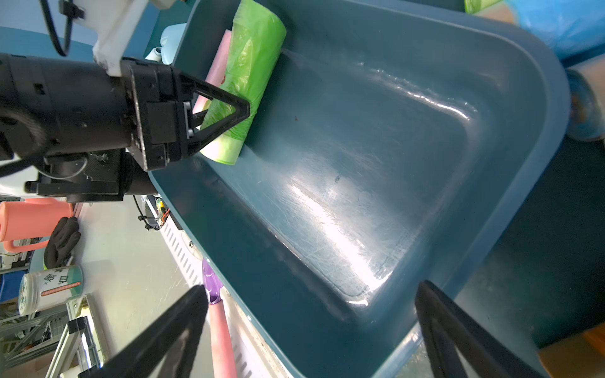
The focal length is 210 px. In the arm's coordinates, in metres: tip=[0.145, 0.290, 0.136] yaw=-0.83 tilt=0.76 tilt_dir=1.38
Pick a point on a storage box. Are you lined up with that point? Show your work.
Storage box: pixel (360, 164)
Going straight down, the gripper lands at: (371, 252)
Gap right in the picture ≈ -0.009 m
Gap up in the picture ≈ 0.081 m
Picture right, in the arm's axes = (cos(yaw), sin(yaw)) = (cos(-0.83), sin(-0.83)) = (0.675, -0.738)
Picture up, in the arm's axes = (-sin(yaw), cos(yaw)) = (0.738, 0.675)
Move = gap right × picture right + gap up × picture up = -0.009 × (0.675, -0.738) + 0.081 × (0.738, 0.675) = (0.054, 0.061) m
New position = tip + move = (0.145, 0.290) + (0.054, 0.061) = (0.199, 0.351) m
Distance to move = √(0.054² + 0.061²) = 0.081 m
Lined up (within 0.02 m)? 0.081 ≥ 0.02, so no
